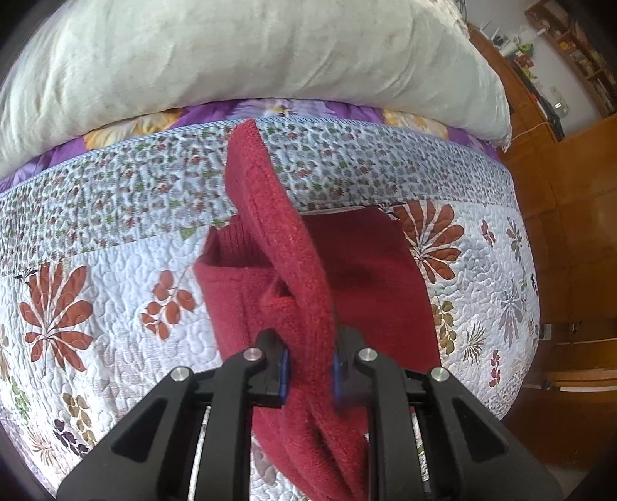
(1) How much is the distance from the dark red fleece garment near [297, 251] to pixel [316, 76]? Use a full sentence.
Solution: A string stretched from the dark red fleece garment near [297, 251] to pixel [316, 76] would measure 308 mm.
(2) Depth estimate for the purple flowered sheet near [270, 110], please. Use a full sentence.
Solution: The purple flowered sheet near [270, 110] has a depth from the camera of 323 mm.
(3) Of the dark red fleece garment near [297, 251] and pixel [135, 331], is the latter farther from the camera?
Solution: Yep.
